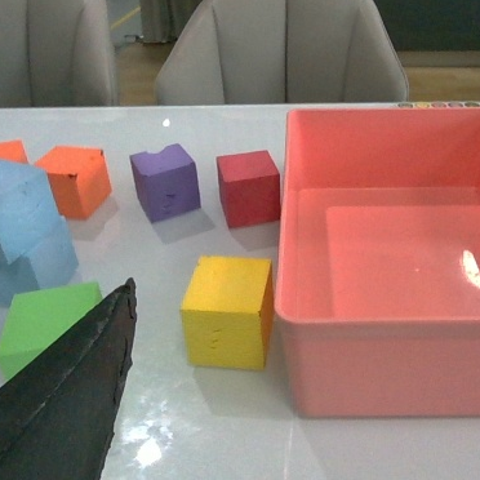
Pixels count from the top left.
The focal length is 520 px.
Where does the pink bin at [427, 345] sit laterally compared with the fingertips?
7.9 centimetres right

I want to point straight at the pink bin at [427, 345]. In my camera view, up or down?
down

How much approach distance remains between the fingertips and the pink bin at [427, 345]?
about 14.6 centimetres

